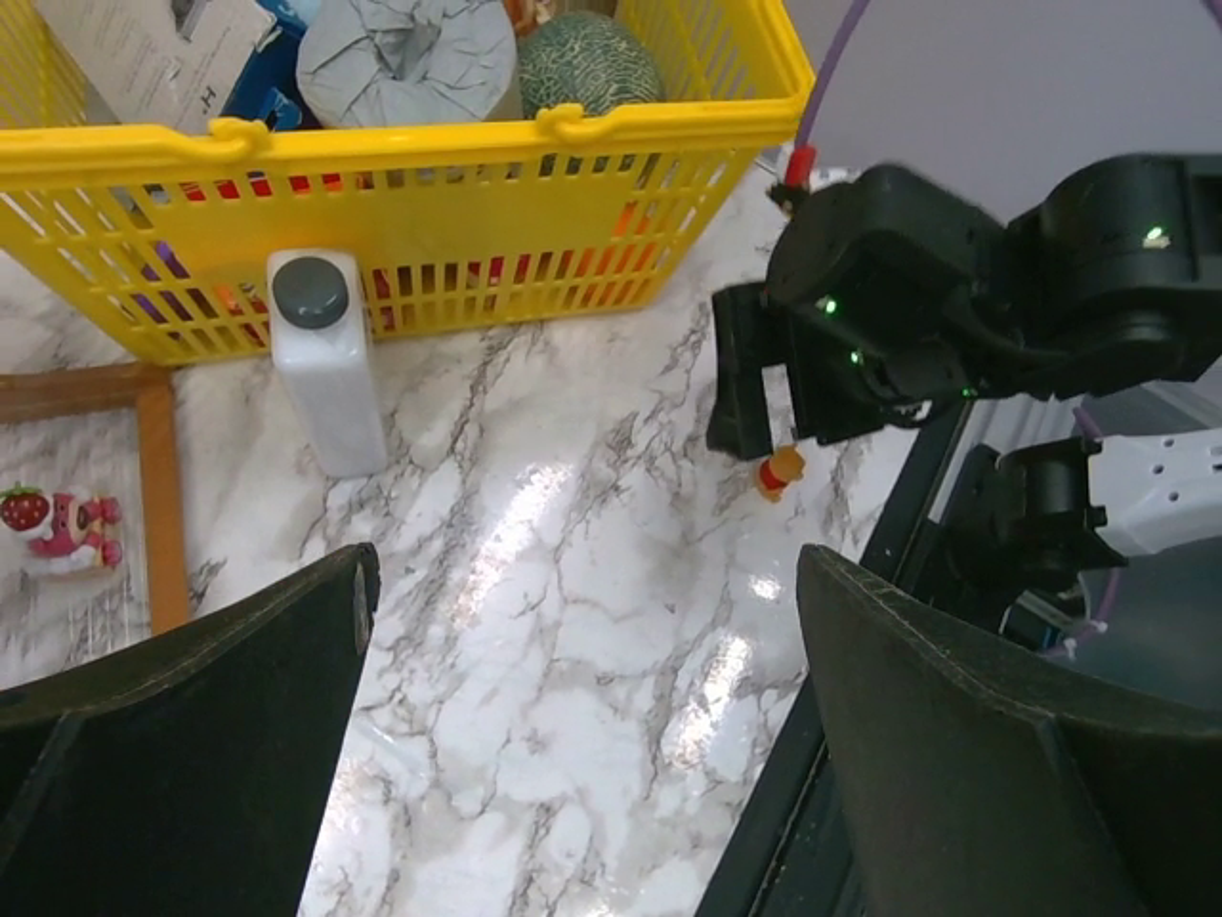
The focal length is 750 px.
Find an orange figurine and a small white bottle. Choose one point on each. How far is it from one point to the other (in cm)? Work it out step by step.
Orange figurine: pixel (778, 478), depth ≈ 55.4 cm
Small white bottle: pixel (319, 339), depth ≈ 37.8 cm
Offset in the image plane ≈ 28.0 cm
Depth offset = 55.4 - 37.8 = 17.6 cm
Straight-line distance = √(offset in the image plane² + depth offset²) = √(28.0² + 17.6²) = 33.1 cm
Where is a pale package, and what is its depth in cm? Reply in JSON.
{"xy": [163, 62], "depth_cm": 41.3}
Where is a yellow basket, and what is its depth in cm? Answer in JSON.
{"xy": [558, 214], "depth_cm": 45.2}
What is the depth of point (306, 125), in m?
0.41
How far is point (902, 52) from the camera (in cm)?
60.1
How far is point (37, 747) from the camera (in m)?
0.06
